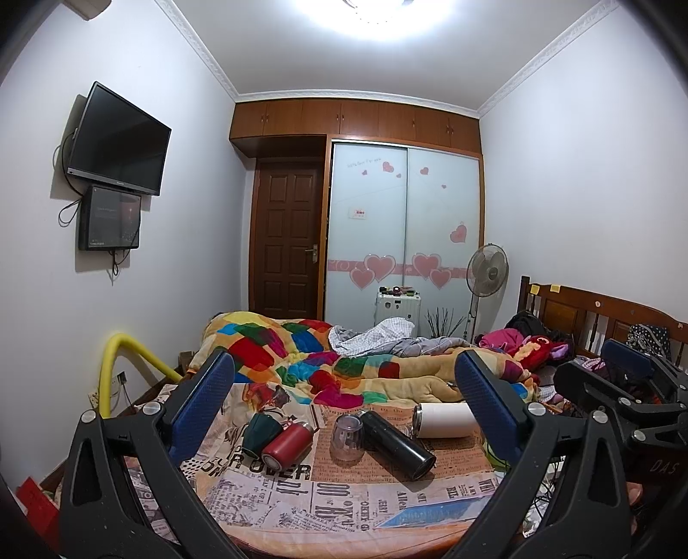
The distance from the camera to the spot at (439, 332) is 240 centimetres.
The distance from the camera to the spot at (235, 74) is 172 centimetres.
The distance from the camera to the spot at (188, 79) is 127 centimetres.
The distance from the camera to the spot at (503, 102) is 168 centimetres.
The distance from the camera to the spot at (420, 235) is 237 centimetres.
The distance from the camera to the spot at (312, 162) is 291 centimetres.
